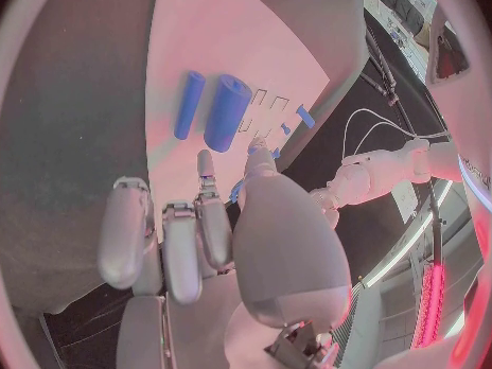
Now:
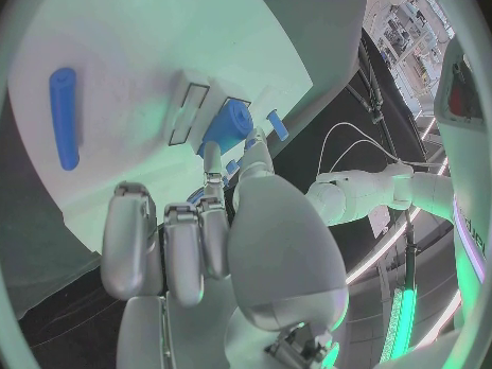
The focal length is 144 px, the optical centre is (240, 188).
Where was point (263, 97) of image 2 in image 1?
[294, 94]
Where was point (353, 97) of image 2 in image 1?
[368, 83]
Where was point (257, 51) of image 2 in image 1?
[290, 63]
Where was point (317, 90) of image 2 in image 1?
[334, 83]
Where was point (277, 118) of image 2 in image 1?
[304, 111]
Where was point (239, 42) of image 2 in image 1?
[280, 59]
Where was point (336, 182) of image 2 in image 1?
[360, 163]
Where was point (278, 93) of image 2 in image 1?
[303, 90]
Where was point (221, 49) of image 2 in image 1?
[271, 65]
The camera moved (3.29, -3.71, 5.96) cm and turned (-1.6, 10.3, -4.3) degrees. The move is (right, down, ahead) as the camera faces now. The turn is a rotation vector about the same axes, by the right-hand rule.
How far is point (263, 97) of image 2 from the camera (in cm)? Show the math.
Match in image 1: (294, 94)
Lens distortion: too large to triangulate
Depth ≈ 17.3 cm
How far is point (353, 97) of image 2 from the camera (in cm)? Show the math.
Match in image 1: (368, 83)
Lens distortion: too large to triangulate
Depth ≈ 50.2 cm
